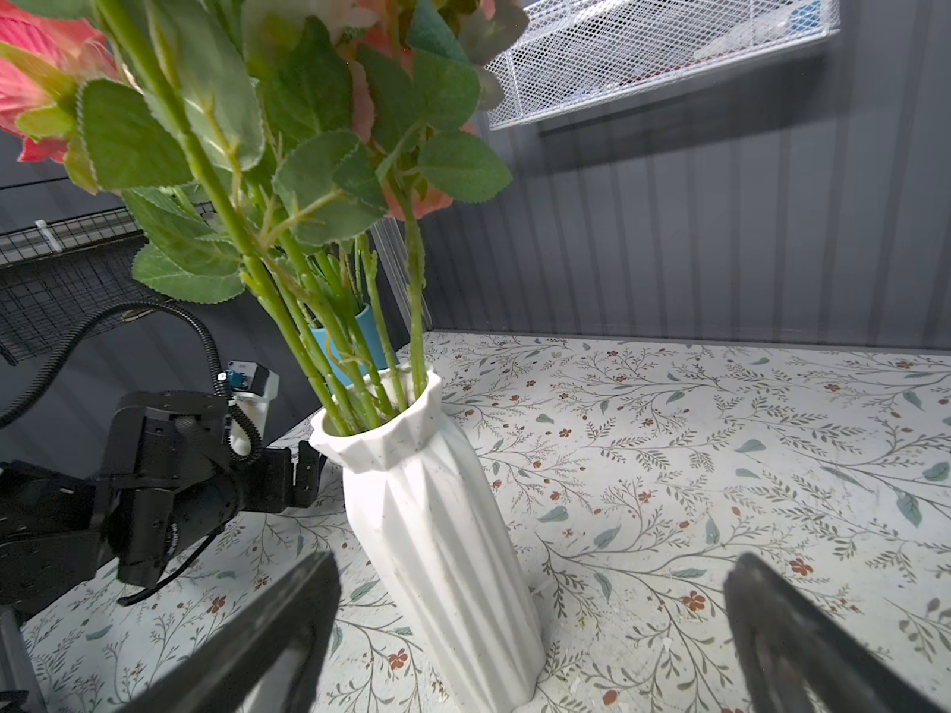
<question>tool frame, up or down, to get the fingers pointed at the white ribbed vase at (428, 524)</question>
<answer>Down</answer>
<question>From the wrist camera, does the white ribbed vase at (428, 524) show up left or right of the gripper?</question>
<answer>Left</answer>
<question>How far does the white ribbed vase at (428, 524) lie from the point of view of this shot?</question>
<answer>Approximately 20.6 cm</answer>
